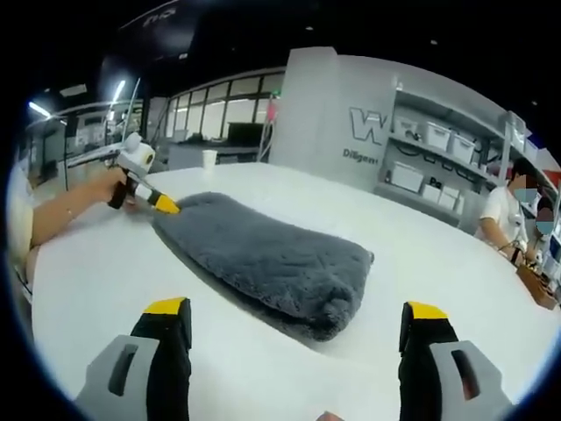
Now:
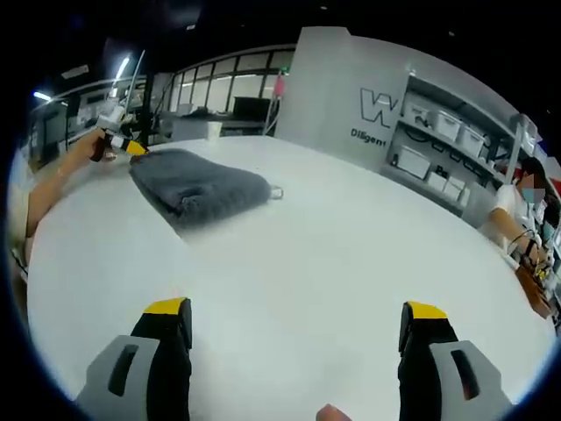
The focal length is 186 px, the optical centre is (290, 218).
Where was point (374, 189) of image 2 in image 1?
[368, 209]
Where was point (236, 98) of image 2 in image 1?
[230, 124]
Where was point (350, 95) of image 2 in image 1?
[340, 115]
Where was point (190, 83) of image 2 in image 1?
[185, 109]
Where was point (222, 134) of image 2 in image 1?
[217, 161]
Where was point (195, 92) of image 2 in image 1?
[189, 118]
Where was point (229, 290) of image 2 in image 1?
[233, 316]
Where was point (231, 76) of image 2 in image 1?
[225, 101]
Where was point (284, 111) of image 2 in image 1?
[277, 136]
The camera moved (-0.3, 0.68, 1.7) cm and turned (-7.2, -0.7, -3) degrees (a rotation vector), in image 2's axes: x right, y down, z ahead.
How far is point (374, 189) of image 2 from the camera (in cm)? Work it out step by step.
In image 1: (368, 209)
Lens distortion: too large to triangulate
Estimated depth ≈ 58.3 cm
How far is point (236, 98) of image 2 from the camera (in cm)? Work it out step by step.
In image 1: (230, 124)
Lens distortion: too large to triangulate
Estimated depth ≈ 323.3 cm
